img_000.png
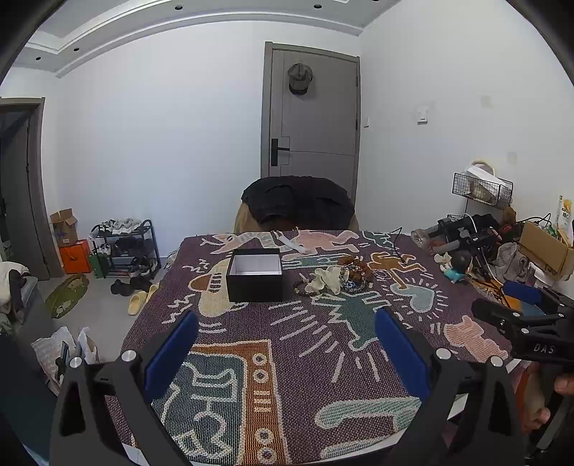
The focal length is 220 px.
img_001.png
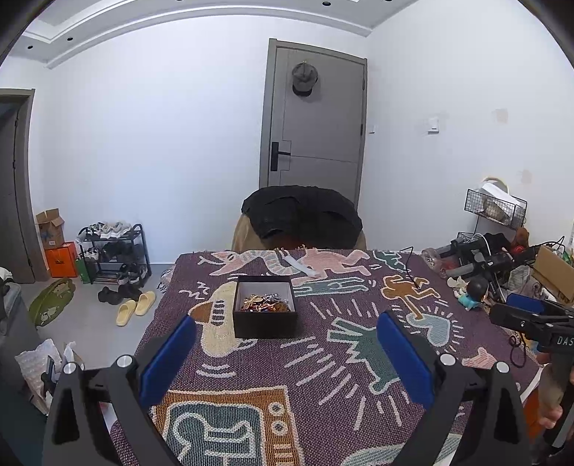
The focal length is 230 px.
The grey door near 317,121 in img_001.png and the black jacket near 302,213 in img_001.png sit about 121.9 centimeters from each other.
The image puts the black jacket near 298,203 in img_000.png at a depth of 90.6 centimeters.
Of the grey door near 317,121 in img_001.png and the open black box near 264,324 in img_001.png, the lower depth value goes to the open black box.
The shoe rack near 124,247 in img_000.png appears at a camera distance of 160.3 centimeters.
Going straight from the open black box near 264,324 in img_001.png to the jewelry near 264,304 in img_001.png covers 5.4 centimeters.
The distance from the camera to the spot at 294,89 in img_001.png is 157.9 centimeters.
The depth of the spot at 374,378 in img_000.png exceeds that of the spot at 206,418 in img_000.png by 6.2 centimeters.
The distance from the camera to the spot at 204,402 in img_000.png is 20.9 centimeters.
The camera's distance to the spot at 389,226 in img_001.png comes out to 156.0 centimeters.
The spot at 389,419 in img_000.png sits 18.4 centimeters from the camera.
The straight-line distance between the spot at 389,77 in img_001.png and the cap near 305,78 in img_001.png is 66.4 centimeters.
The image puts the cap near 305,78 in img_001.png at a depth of 145.6 centimeters.
